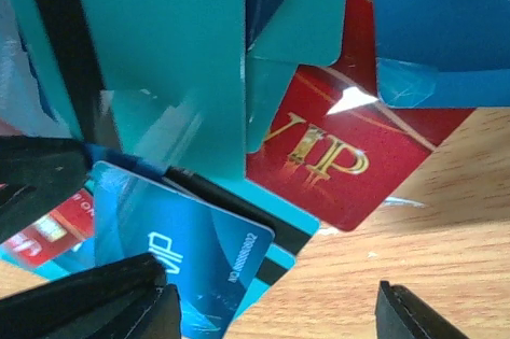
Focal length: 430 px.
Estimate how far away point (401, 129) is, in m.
0.088
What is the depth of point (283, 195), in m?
0.110
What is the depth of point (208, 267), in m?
0.135
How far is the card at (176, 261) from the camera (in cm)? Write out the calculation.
Physical size ≈ 5.3 cm
Edge pixels: (96, 228), (246, 290)
Apparent size = √((246 - 96)² + (290 - 228)²) = 162 px
Distance from the camera = focal length × physical size / apparent size = 430 × 5.3 / 162 = 14.1 cm
